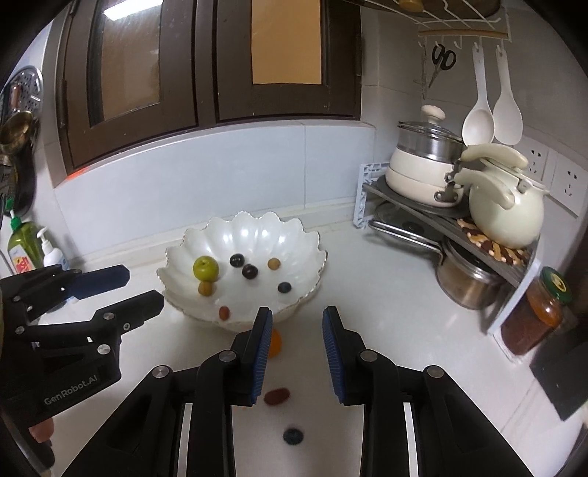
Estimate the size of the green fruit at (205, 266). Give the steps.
Real span ≈ 4.5 cm
Endpoints: (205, 255), (205, 281)
Span in pixels = 281 - 255 = 26 px
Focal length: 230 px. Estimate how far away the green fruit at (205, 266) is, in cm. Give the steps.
Distance from the camera = focal length * real span / span in pixels = 230 * 4.5 / 26 = 39.8 cm
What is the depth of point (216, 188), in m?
0.44
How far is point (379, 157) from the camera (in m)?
0.52
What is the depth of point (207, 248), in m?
0.44
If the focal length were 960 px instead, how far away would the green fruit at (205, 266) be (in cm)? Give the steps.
Distance from the camera = focal length * real span / span in pixels = 960 * 4.5 / 26 = 166.2 cm
